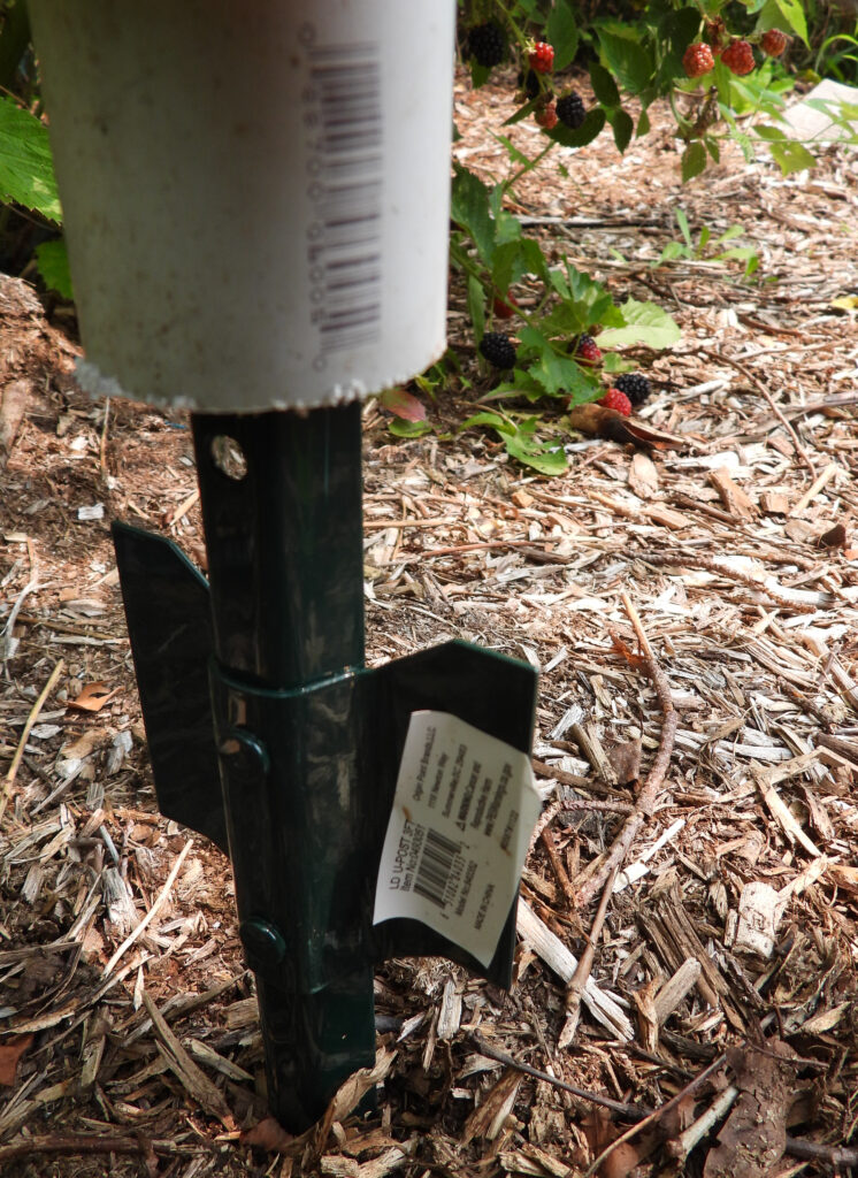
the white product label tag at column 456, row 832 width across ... 31 mm.
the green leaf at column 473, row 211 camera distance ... 688 mm.
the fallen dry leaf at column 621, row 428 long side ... 52 mm.
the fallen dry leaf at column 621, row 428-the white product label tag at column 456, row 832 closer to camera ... The white product label tag.
